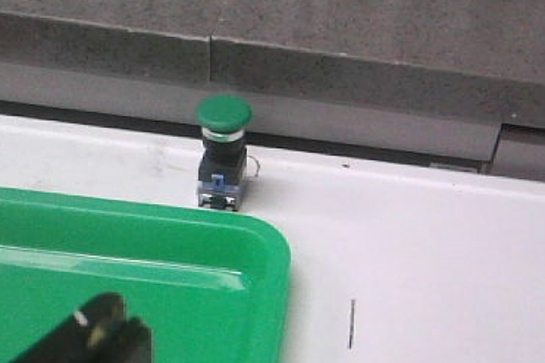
Find the true width of the green cap. [cm]
3.6
